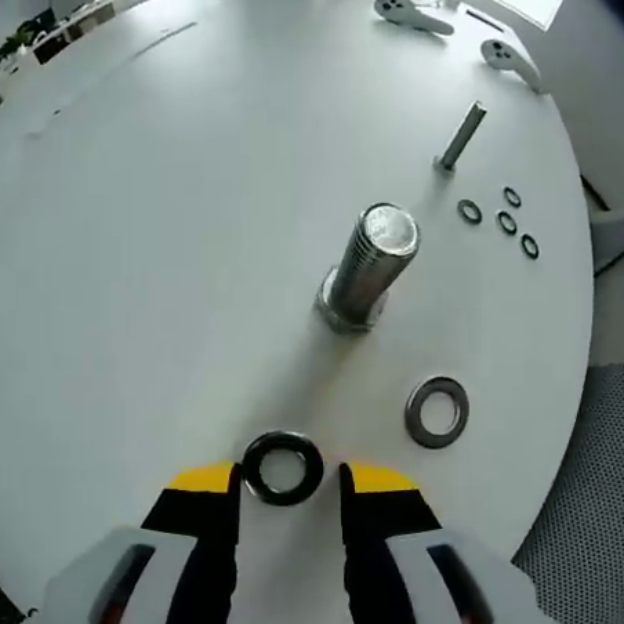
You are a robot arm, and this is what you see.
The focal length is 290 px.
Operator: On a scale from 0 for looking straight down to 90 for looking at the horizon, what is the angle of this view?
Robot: 16°
